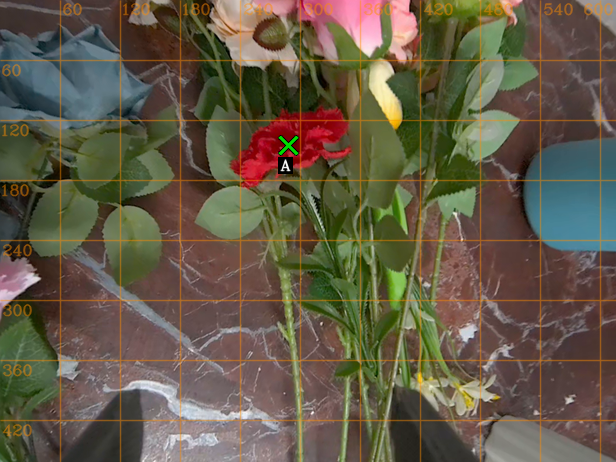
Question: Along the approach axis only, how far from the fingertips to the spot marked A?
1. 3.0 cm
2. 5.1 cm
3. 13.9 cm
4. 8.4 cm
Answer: 3

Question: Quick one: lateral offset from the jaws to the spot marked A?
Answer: 1.1 cm to the right

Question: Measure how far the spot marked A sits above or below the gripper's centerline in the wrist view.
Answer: 1.2 cm up

